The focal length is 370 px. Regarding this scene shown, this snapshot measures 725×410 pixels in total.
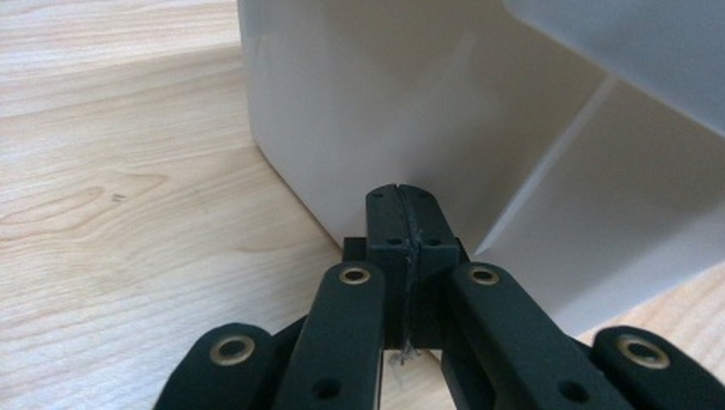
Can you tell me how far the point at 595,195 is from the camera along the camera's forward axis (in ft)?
0.222

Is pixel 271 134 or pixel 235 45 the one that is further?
pixel 235 45

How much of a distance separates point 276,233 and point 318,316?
0.334 feet

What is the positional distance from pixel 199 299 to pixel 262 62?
93mm

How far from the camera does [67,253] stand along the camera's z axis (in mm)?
138

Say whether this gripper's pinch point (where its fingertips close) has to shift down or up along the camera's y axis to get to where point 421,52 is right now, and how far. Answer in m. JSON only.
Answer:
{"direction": "up", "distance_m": 0.039}

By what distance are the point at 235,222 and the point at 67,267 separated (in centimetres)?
6.1

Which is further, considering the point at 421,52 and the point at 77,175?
the point at 77,175

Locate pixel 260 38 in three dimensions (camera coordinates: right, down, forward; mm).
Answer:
(-36, -60, 133)

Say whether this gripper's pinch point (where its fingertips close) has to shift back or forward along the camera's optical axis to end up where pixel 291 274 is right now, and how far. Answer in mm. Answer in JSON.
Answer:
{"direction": "forward", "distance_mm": 36}

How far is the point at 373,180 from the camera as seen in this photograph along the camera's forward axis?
0.379ft

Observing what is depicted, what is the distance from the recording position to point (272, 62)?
5.30 inches

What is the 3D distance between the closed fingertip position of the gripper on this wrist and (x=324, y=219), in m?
0.056

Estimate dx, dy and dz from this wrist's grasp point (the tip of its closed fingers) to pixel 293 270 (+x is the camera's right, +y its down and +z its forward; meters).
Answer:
(-0.038, 0.020, 0.038)

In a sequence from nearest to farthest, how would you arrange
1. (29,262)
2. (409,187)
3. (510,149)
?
(510,149)
(409,187)
(29,262)

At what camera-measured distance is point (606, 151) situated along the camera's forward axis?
0.206 feet

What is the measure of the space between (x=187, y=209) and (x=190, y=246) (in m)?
0.019

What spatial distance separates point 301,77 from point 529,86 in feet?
0.252

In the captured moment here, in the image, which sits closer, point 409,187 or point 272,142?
point 409,187

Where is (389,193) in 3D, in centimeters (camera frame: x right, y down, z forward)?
(0.8, -0.3, 10.0)

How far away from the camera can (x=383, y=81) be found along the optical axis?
90mm

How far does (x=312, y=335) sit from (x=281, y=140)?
0.120 m

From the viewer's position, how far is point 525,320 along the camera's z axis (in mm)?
61

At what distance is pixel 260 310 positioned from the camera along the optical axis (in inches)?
5.41

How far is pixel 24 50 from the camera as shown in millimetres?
207

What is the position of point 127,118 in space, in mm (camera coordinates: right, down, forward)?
(-119, -44, 187)

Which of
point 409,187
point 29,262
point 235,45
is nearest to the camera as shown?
point 409,187
